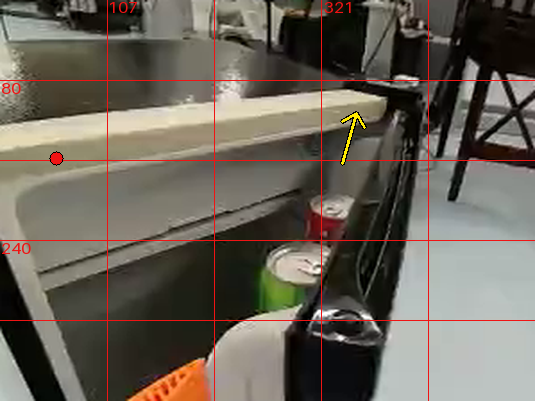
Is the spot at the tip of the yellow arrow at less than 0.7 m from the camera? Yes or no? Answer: Yes.
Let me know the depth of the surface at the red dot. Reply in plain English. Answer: 0.35 m, roughly.
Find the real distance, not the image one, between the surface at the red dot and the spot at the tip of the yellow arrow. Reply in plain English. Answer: Around 0.31 m.
